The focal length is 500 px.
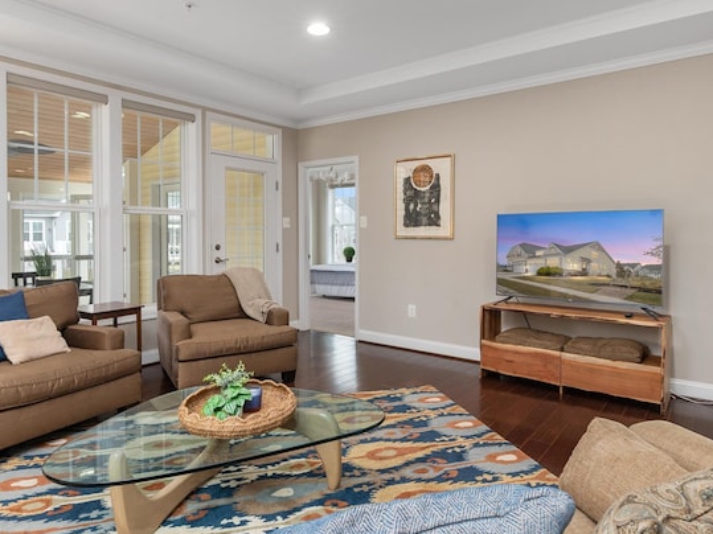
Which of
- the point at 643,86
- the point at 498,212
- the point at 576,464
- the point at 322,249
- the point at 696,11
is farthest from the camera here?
the point at 322,249

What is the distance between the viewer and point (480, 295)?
184 inches

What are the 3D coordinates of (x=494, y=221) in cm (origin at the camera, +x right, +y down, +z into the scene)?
(125, -42, 457)

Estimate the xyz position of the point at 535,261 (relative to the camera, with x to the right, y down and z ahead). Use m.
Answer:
(1.46, -0.05, 4.10)

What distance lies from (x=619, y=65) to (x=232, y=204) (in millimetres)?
3835

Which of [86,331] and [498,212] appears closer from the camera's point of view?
[86,331]

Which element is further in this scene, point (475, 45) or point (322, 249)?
point (322, 249)

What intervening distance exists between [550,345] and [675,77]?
7.14 feet

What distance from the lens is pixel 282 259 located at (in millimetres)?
5920

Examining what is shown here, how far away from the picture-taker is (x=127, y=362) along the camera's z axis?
317cm

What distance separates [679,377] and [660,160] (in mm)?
1607

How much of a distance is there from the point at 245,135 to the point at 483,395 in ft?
12.2

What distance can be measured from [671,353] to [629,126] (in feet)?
5.72

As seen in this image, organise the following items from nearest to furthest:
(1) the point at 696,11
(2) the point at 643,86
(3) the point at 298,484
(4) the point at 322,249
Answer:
(3) the point at 298,484
(1) the point at 696,11
(2) the point at 643,86
(4) the point at 322,249

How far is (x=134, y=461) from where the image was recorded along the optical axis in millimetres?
1864

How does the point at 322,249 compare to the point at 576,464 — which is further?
the point at 322,249

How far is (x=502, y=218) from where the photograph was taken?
4266 millimetres

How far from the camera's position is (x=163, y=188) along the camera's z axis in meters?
4.82

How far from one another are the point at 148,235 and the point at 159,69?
4.95ft

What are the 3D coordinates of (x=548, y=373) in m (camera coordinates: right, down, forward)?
(1.46, 0.81, 3.86)

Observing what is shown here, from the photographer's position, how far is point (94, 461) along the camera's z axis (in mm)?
1872

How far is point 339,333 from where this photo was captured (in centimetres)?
605

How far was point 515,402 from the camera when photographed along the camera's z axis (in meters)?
3.60
